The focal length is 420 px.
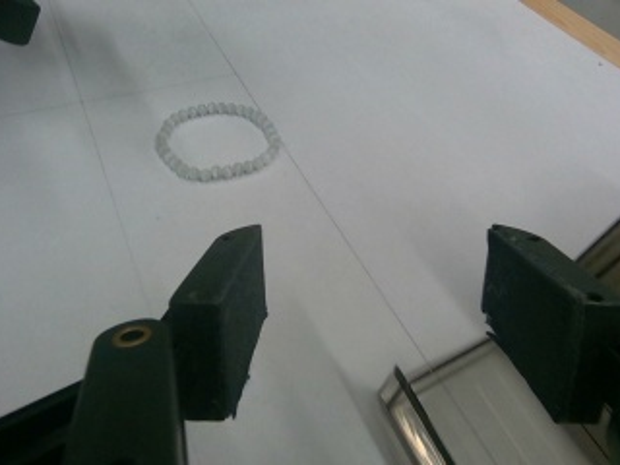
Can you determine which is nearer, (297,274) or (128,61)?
(297,274)

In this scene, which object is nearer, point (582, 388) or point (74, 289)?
point (582, 388)

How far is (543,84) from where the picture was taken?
306 millimetres

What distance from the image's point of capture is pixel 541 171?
0.247m

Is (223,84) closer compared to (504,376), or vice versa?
(504,376)

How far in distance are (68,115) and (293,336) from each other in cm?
17.9

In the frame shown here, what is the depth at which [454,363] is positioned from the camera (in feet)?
0.560

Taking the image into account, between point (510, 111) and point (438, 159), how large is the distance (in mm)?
82

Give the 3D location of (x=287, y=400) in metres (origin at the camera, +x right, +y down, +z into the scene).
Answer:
(-0.008, 0.063, 0.158)

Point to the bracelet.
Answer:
[159, 148]

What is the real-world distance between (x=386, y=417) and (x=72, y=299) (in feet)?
0.437

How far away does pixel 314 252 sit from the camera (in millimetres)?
199

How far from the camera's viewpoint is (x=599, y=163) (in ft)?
0.842

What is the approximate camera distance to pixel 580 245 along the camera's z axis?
21.4 cm

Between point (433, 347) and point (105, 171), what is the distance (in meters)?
0.180

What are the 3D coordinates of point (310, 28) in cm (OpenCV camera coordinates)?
(0.1, -15.6, 32.1)

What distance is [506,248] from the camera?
0.085 metres

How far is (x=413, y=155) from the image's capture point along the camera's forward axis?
0.805ft
